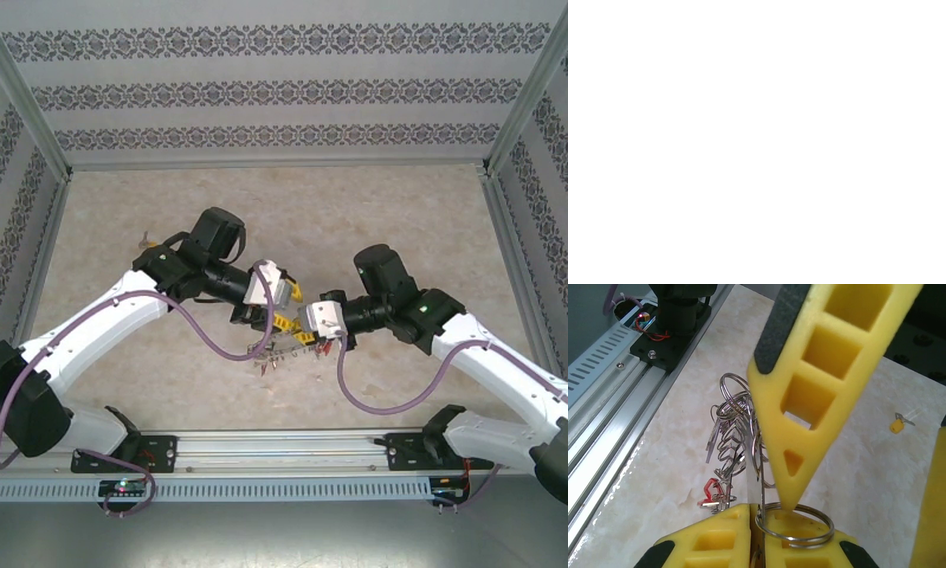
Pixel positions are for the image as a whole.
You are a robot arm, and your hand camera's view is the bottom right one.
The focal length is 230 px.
From the lens, the red tag at (x=708, y=493) is about 0.28m away.
The z-distance from the camera to the spot at pixel (x=744, y=303) is 0.54m.
Ranking the metal rail at (x=603, y=444) and the spot at pixel (x=773, y=508) by depth, the farther comes out as the metal rail at (x=603, y=444).
The actual distance between the red tag at (x=708, y=493) and the metal rail at (x=603, y=444) is close to 0.14m.
